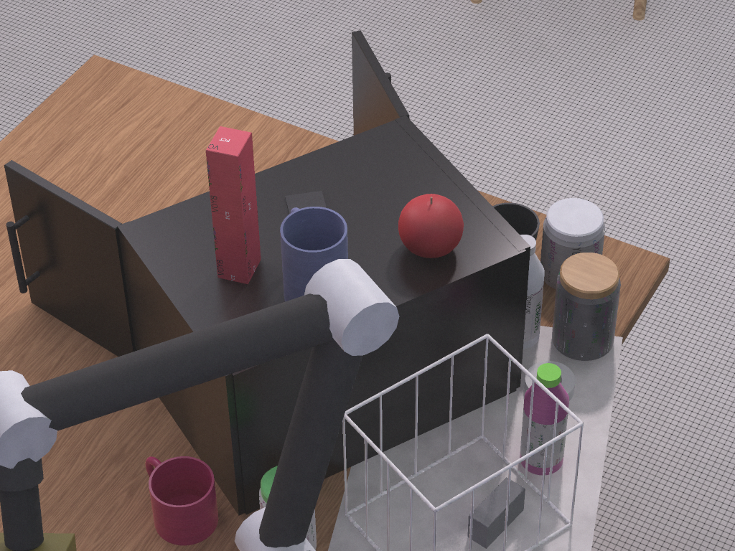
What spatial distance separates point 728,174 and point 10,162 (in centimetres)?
186.3

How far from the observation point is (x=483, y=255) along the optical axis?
2.256 m

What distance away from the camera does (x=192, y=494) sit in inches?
91.25

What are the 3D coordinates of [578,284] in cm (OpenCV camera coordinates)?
(28.1, 1.2, 239.8)

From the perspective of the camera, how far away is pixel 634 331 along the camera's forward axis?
3466 millimetres

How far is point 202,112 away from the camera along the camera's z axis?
2.878m

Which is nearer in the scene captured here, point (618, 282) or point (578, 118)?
point (618, 282)

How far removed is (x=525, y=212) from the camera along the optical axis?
8.357ft

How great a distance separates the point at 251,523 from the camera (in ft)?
6.753

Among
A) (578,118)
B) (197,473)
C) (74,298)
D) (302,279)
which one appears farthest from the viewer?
(578,118)

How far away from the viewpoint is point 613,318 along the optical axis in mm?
2442

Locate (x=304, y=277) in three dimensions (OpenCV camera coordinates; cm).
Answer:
(-7.4, 0.2, 213.3)

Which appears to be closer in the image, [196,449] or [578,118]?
[196,449]

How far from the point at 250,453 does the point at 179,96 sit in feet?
2.846

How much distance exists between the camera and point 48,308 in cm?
254.7

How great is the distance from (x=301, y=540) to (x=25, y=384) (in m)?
0.371

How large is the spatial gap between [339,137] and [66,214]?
1.581 m
